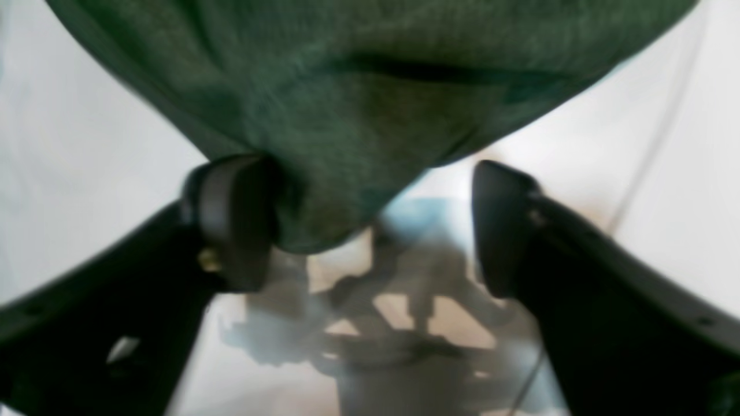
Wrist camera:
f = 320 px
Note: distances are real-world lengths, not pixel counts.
<question>Tell me the distance between point (224, 84) and point (540, 317).</question>
<answer>12.2 centimeters.</answer>
<question>Measured from the camera, is point (540, 317) farther than point (420, 107)? (Y/N)</question>
<answer>N.</answer>
<question>Is point (684, 160) located more distant from the camera compared to point (203, 211)? (Y/N)</question>
<answer>Y.</answer>
